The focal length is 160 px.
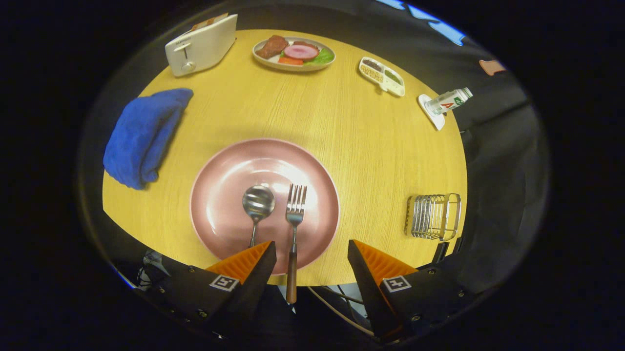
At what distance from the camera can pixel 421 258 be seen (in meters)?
0.306

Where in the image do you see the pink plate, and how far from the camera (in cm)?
(219, 195), 19.1 cm

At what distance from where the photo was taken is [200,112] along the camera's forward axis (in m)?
0.197

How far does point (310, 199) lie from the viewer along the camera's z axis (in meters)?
0.229

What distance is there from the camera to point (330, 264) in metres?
0.234

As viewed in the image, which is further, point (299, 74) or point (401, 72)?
point (401, 72)

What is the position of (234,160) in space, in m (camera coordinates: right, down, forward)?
(-0.113, -0.033, 0.196)

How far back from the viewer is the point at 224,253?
171mm

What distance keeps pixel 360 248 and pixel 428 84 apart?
0.850m

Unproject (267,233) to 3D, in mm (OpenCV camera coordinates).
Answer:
(-69, 83, 206)

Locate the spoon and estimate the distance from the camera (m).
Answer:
(257, 204), 0.199 m

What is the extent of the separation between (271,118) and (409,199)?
0.328 metres

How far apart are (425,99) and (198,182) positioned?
68.7cm

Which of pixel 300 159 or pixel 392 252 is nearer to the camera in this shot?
pixel 300 159

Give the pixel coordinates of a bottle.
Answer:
[448, 101]

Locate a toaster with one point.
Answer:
(201, 45)

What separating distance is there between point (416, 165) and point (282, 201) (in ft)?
1.041

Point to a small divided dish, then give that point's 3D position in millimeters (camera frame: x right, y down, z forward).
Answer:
[382,76], at (189, -353, 338)

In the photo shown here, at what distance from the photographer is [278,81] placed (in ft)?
0.817

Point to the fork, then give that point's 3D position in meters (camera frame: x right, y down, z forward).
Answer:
(294, 217), at (-0.031, 0.057, 0.219)

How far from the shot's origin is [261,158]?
0.211 meters

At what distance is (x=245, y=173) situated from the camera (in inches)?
8.08

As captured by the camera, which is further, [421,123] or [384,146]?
[421,123]
